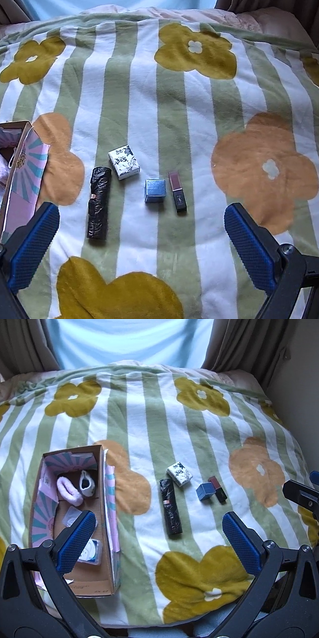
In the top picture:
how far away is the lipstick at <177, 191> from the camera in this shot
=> 38.2 centimeters
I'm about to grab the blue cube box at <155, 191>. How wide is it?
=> 3.9 centimeters
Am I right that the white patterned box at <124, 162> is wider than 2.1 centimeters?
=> Yes
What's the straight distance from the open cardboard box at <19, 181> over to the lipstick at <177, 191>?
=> 30.7 centimeters
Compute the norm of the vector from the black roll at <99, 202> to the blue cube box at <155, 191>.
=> 10.8 centimeters
